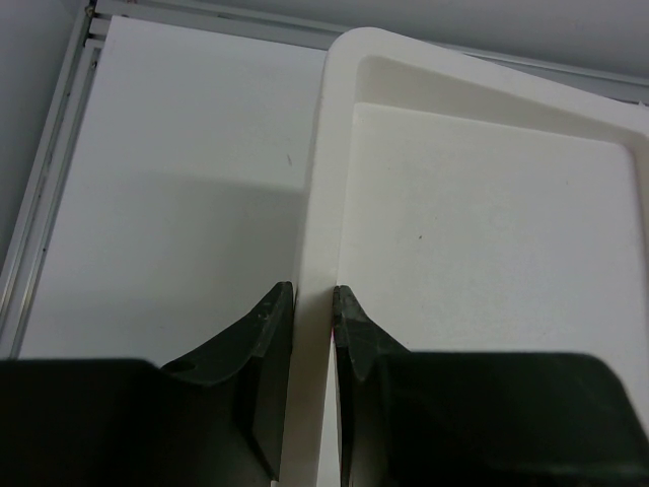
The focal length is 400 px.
Give the pixel coordinates of a tall white plastic box. -> column 317, row 172
